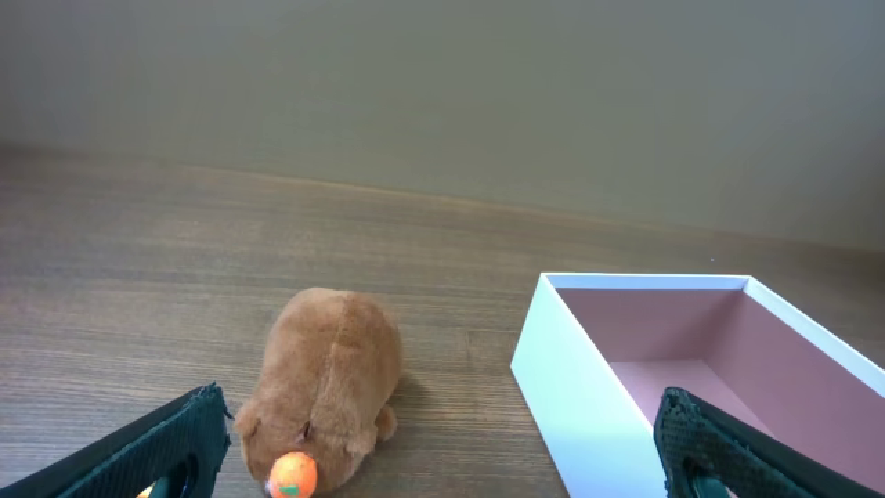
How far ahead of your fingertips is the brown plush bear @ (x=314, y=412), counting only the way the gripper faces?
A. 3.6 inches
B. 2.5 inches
A
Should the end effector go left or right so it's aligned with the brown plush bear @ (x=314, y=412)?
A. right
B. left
B
